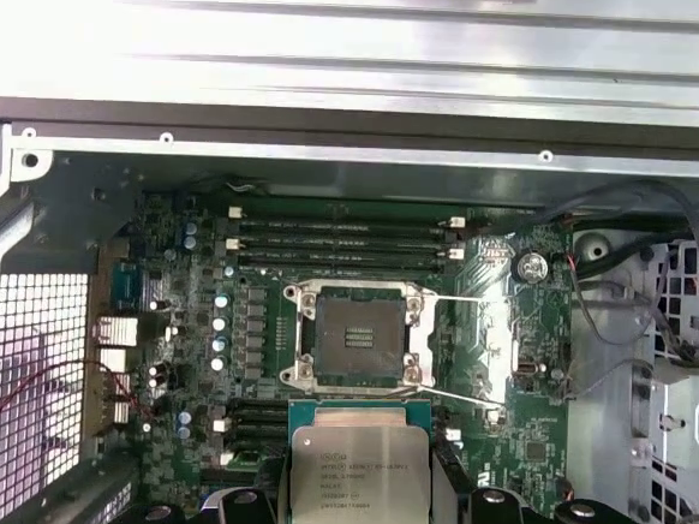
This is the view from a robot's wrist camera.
Is the distance from the camera to the cpu at (356, 476) greater than the distance to point (550, 495)?

No

Please tell me the depth of point (356, 48) as seen from the camera. [centimeters] Leave out the unit.

34.3

How far does point (436, 120) lie from the point of view of this shot? [centimeters] Leave out the unit.

17.1

